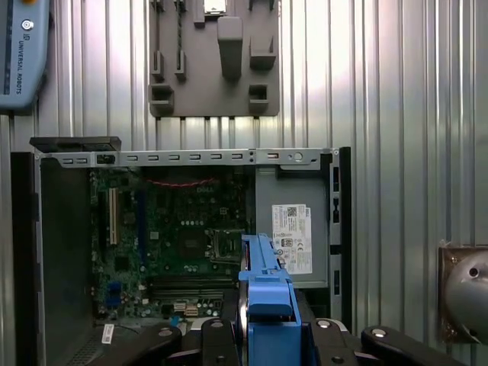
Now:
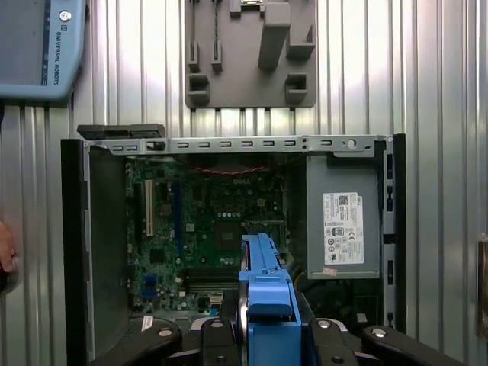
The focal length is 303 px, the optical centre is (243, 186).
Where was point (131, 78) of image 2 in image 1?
[97, 85]
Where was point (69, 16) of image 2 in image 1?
[32, 25]
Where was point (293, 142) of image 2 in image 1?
[240, 156]
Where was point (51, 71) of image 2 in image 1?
[14, 80]
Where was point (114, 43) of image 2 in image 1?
[80, 52]
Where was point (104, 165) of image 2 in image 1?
[64, 175]
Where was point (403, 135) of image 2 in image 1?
[349, 148]
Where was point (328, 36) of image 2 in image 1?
[292, 47]
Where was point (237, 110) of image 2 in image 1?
[202, 119]
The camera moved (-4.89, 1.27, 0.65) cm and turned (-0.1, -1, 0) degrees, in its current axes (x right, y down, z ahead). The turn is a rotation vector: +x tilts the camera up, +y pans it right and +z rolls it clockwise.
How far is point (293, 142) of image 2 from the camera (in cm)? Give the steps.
In image 1: (240, 156)
Lens distortion: small
With the camera's turn undone = (240, 156) rotated by (0.1, 1, 0) degrees = (245, 155)
Disparity in x = 245 − 293 = -48 px
Pixels from centre = 245 − 243 = 2 px
Depth = (focal length × move right − pixels from centre × move ahead) / disparity = (303 × (-4.89) − 2 × 0.65) / (-48) = (-1481.67 − 1.3) / (-48) = -1482.97 / (-48) = 30.9 cm
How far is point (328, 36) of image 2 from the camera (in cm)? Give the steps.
In image 1: (292, 47)
Lens distortion: small
With the camera's turn undone = (292, 47) rotated by (0.1, 1, 0) degrees = (297, 46)
Disparity in x = 297 − 328 = -31 px
Pixels from centre = 297 − 243 = 54 px
Depth = (focal length × move right − pixels from centre × move ahead) / disparity = (303 × (-4.89) − 54 × 0.65) / (-31) = (-1481.67 − 35.1) / (-31) = -1516.77 / (-31) = 48.9 cm
